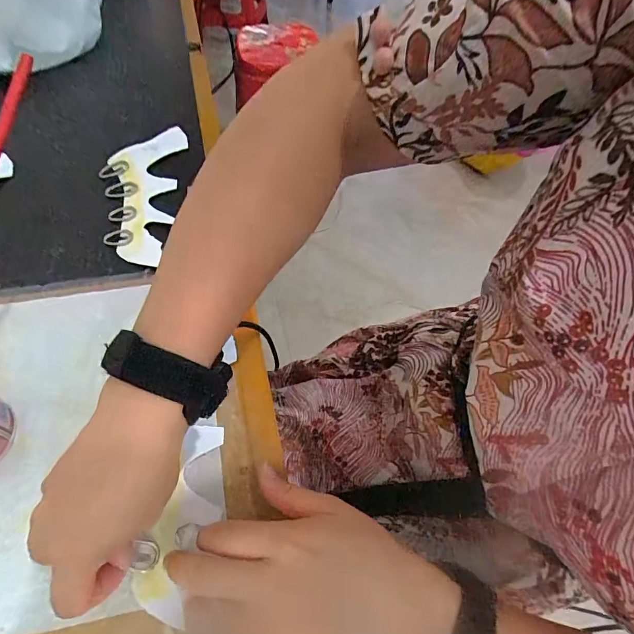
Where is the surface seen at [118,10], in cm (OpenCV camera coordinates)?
(-31.9, -48.2, 67.6)

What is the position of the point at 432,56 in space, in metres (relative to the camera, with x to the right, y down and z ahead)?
(0.050, -0.113, 0.192)

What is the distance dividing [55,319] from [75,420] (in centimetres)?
10.5

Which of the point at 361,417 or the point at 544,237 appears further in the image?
the point at 361,417

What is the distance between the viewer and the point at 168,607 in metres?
0.222

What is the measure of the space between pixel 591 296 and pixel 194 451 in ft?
0.839

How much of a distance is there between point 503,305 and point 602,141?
100mm

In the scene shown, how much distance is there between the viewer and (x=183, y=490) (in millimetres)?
263

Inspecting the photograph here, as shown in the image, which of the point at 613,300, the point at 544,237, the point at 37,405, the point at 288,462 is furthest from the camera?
the point at 288,462

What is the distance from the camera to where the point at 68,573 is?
7.11 inches

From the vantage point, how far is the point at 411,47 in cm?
19.4

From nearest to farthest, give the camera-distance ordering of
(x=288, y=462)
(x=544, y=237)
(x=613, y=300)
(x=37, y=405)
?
1. (x=613, y=300)
2. (x=544, y=237)
3. (x=37, y=405)
4. (x=288, y=462)

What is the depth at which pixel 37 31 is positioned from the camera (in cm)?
56.9

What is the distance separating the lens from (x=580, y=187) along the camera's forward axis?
0.189 metres

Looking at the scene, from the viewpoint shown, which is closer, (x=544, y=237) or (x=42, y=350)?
(x=544, y=237)

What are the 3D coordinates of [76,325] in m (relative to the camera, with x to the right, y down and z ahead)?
(-0.213, 0.009, 0.342)

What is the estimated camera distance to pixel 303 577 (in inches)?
7.57

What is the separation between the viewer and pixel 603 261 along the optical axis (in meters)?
0.188

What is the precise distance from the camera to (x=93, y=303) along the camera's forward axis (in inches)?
14.03

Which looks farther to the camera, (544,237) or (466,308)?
(466,308)

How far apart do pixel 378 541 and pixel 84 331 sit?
293 millimetres

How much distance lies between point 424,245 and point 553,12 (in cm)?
132.8

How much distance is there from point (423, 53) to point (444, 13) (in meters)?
0.015
